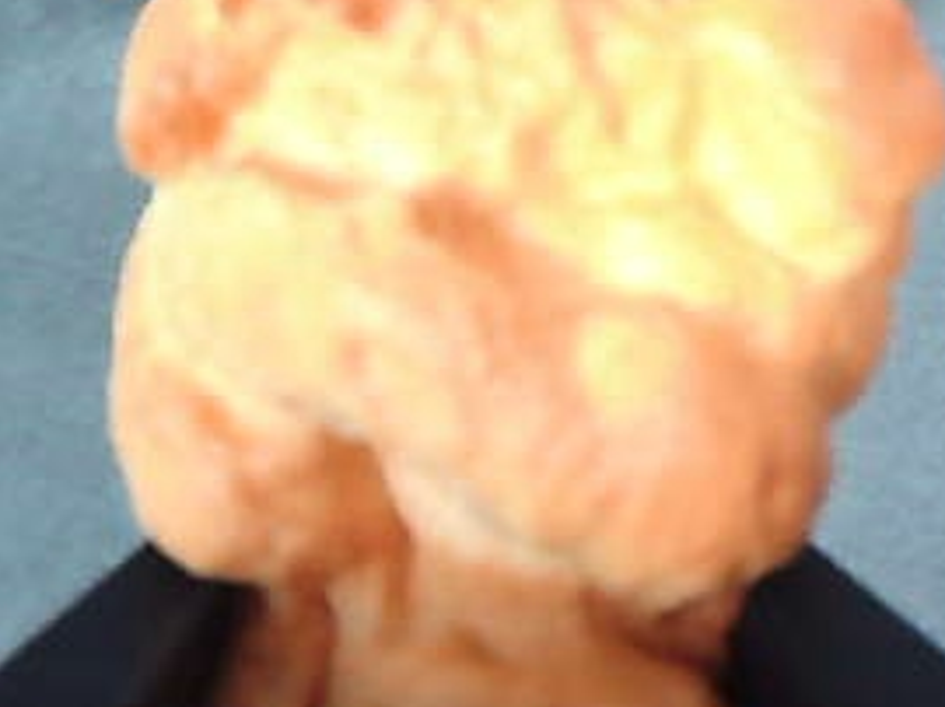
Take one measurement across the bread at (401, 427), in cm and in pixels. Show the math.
True size ~ 4.1 cm
Edges: (112, 419), (826, 439)
Size in pixels = sqrt((826 - 112)**2 + (439 - 419)**2) = 714 px
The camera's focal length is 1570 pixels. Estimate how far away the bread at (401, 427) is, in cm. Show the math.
Depth = focal length * true size / size in pixels = 1570 * 4.1 / 714 = 9.0 cm
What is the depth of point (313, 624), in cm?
9.0
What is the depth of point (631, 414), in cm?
8.0
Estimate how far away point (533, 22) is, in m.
0.088
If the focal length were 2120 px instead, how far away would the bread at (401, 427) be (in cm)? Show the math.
Depth = focal length * true size / size in pixels = 2120 * 4.1 / 714 = 12.2 cm
